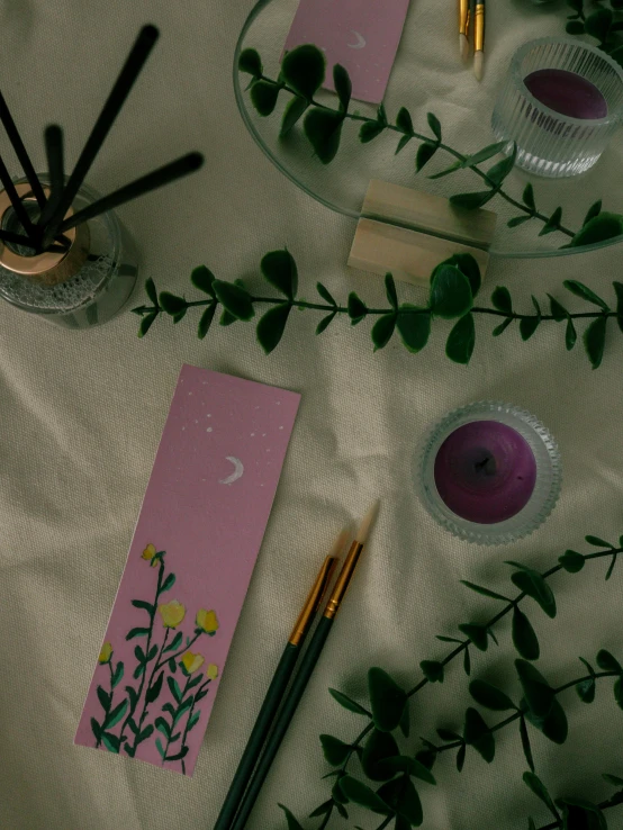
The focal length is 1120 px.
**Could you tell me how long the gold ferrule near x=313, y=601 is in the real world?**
3.7 cm

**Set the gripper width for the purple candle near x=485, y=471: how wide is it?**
3.9 cm

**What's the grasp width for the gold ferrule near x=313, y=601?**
0.5 cm

